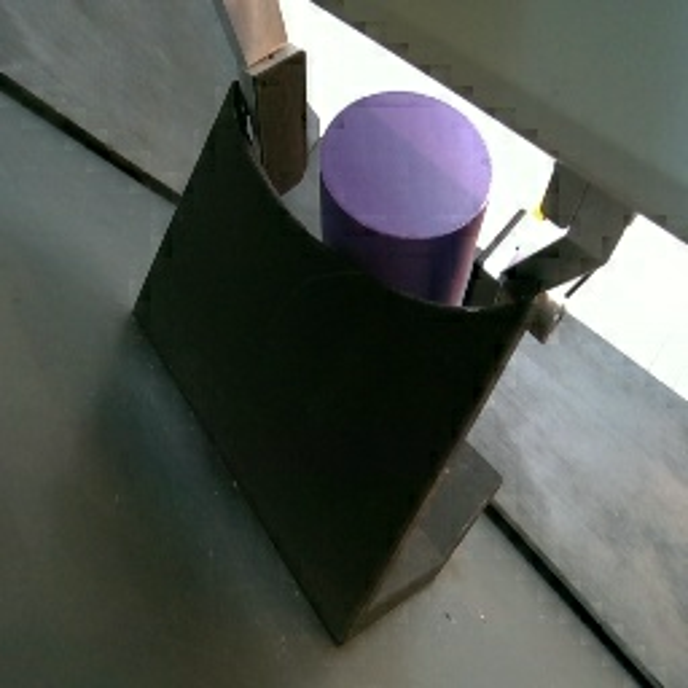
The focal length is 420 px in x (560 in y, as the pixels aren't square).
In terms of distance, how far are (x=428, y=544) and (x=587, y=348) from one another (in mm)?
306

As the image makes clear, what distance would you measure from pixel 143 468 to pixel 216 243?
0.06 metres

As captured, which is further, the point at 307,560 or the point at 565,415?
the point at 565,415

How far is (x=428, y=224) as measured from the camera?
0.11 meters

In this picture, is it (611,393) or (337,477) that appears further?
(611,393)

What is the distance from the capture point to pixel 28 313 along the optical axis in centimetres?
11.3

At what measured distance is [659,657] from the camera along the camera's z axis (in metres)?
0.24

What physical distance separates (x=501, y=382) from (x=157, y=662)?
1.096 ft

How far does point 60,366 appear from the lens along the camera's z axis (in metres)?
0.10

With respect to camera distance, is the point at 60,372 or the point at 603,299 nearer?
the point at 60,372

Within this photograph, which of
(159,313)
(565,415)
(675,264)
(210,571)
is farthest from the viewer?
(675,264)

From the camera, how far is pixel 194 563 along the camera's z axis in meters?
0.09

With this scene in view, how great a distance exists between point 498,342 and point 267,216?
7.5 cm

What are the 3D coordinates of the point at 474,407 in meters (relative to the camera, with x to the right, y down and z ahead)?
(0.031, 0.010, 0.094)

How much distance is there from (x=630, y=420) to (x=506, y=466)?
120 mm

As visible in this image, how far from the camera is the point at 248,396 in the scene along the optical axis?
0.12m

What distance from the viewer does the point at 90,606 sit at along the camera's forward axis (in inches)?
2.60

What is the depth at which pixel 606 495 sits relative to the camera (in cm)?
30.0

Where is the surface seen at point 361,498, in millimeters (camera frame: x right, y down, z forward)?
(6, 28, 103)

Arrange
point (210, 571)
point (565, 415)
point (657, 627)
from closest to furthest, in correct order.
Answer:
point (210, 571), point (657, 627), point (565, 415)

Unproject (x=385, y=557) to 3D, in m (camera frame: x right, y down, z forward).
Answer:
(0.012, 0.037, 0.099)

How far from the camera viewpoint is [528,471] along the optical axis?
1.013 ft

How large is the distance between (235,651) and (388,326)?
2.47 inches
